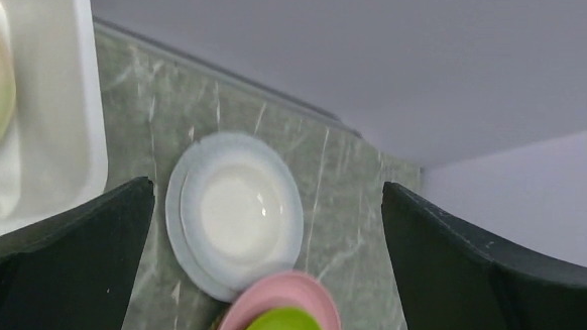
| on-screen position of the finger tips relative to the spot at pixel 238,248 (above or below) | above |
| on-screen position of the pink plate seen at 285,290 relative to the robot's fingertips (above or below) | below |
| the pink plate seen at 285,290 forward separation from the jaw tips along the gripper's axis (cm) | 8 |
